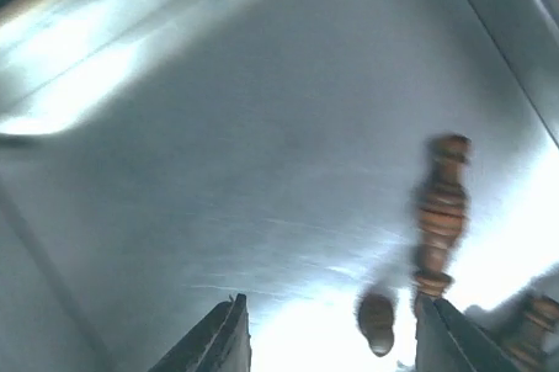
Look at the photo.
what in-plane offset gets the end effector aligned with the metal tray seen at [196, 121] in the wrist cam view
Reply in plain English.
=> That's 1.9 in left and 0.3 in up.
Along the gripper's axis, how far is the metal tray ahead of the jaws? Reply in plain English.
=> Around 3.5 in to go.
